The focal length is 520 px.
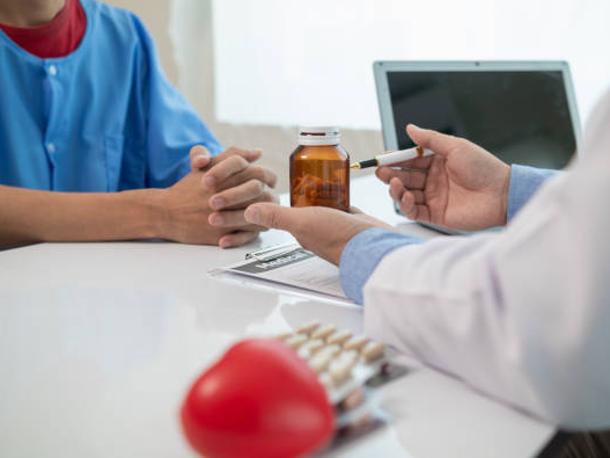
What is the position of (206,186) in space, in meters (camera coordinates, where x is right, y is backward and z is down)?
(-0.16, -0.87, -0.07)

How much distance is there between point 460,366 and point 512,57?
1.72 meters

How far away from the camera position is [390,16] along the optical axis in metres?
2.07

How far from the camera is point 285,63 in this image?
245cm

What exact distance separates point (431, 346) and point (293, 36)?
2201mm

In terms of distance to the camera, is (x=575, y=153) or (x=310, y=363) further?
(x=575, y=153)

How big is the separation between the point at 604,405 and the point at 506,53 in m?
1.76

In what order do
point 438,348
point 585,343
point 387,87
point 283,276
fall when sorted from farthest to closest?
1. point 387,87
2. point 283,276
3. point 438,348
4. point 585,343

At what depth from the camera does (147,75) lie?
1.31 m

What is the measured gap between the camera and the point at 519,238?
1.11 feet

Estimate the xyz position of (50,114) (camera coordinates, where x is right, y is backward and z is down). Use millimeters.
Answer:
(-550, -1142, -248)

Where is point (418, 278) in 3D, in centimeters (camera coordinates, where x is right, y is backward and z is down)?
(9, -42, 4)

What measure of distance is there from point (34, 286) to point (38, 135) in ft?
2.01

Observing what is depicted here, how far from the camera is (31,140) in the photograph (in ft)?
3.75

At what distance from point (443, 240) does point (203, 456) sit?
0.26m

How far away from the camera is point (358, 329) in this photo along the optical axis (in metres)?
0.52

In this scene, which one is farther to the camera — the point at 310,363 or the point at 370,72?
the point at 370,72

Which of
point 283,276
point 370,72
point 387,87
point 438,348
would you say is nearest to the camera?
point 438,348

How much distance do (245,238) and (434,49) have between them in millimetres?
1439

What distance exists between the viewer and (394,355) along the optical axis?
454 millimetres

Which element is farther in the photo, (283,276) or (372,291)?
(283,276)

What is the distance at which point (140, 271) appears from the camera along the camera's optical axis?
0.72 m

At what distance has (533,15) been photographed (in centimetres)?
176
